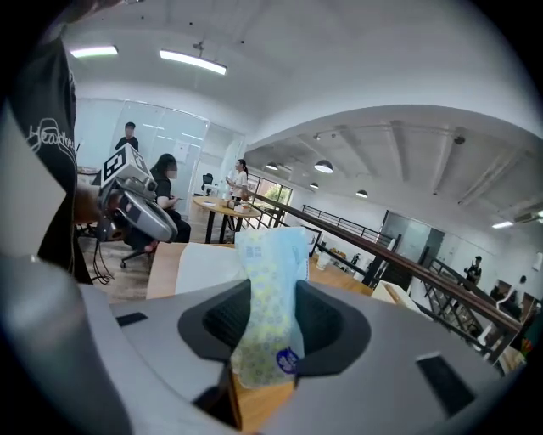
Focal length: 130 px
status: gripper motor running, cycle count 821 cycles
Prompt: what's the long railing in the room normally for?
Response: it keeps people from falling over the edge and gives them something to hold.

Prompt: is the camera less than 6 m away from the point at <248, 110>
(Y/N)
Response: Y

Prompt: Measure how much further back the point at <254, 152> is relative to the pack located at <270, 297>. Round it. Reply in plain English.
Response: Around 5.0 m deeper.

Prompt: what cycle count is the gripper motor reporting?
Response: it's reporting 821 cycles.

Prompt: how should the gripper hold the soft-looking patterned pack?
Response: squeeze it gently from both sides so it doesn't get crushed or slip out.

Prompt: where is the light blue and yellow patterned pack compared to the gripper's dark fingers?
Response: between the two dark fingers

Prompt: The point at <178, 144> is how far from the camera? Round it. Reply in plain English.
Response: Roughly 2.3 m.

